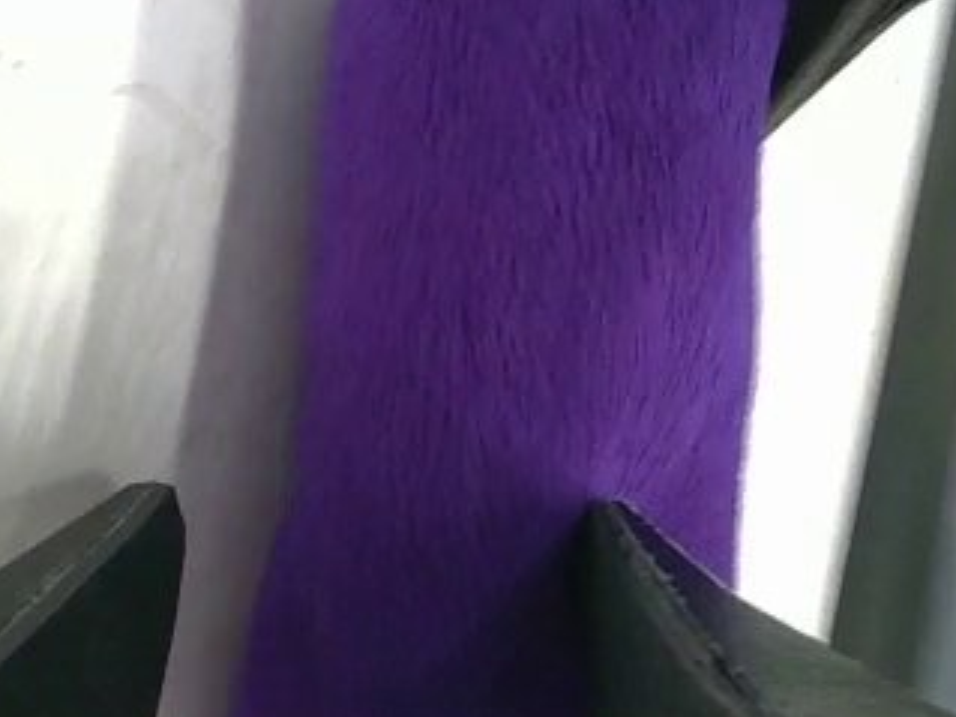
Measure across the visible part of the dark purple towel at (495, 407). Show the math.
Actual size ≈ 5.9 cm
Opposite edges: (303, 379), (742, 443)
Size in the image = √((742 - 303)² + (443 - 379)²) = 444 px
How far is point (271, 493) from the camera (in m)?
0.182
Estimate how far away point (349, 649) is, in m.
0.146
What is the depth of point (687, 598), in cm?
10.6
